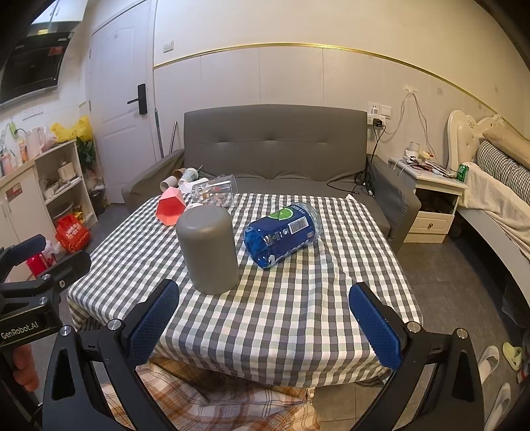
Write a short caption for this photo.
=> Robot gripper facing a cloth-covered table
What is the distance between the camera and the object @ [282, 230], in inches?
=> 10.9 in
To pick up the object @ [282, 230], how wide is it across, in inches?
=> 2.5 in
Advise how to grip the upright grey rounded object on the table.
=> Close the jaws evenly around its sides and lift it straight up.
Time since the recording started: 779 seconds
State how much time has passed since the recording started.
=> 779 seconds
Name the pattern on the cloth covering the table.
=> Black and white checks
Estimate the actual length of the object @ [282, 230]. (Unit: inches)
=> 4.9 in
